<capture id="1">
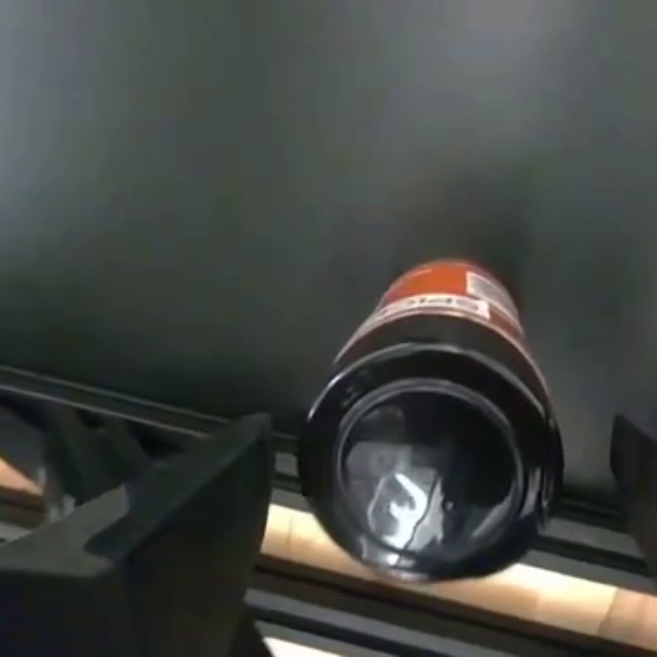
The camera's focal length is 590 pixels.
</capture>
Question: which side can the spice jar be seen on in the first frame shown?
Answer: Right

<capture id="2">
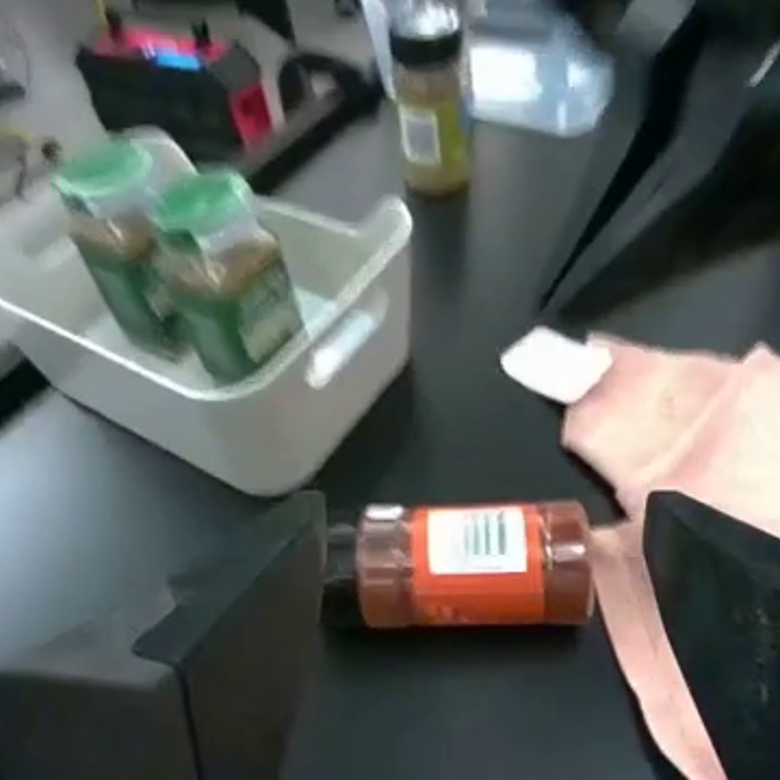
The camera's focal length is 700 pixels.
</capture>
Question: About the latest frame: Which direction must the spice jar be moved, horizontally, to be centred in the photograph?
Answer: Right

